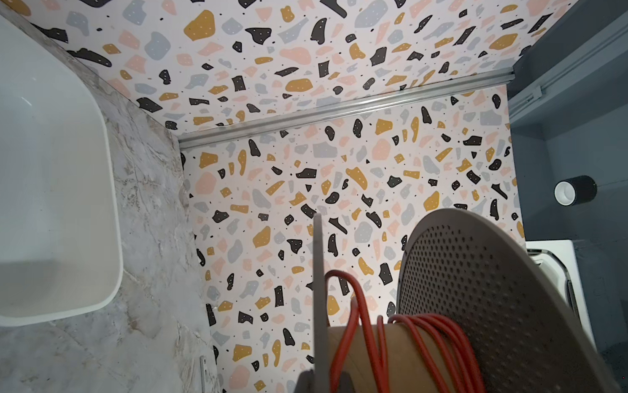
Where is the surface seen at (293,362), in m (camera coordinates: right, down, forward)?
(-0.057, 0.431, 0.749)

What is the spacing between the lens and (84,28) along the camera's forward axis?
442 mm

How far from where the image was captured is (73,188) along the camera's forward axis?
35.0 centimetres

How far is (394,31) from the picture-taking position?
58.4cm

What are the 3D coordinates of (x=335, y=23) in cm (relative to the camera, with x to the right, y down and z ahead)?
(4.0, -28.0, 53.4)

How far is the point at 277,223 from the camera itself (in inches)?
31.49

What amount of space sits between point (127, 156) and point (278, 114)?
0.388 metres

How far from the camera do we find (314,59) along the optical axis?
61.6 centimetres

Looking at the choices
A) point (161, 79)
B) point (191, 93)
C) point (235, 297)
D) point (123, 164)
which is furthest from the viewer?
point (235, 297)

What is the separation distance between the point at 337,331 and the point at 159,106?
26.71 inches

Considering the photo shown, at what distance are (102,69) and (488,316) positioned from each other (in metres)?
0.638

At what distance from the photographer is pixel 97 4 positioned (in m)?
0.413

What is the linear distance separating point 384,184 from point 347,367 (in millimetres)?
762

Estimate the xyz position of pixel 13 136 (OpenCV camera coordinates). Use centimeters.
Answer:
(-31.1, -5.7, 32.0)

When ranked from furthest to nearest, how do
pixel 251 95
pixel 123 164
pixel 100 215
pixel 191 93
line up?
pixel 251 95, pixel 191 93, pixel 123 164, pixel 100 215

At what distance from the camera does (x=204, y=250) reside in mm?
780

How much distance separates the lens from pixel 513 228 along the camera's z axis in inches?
32.92

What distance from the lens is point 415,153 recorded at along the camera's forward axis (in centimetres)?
83.8

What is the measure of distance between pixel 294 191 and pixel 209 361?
449 millimetres

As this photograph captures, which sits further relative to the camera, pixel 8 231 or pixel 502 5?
pixel 502 5

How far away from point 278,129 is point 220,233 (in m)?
0.311

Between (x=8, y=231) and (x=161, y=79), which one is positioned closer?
(x=8, y=231)
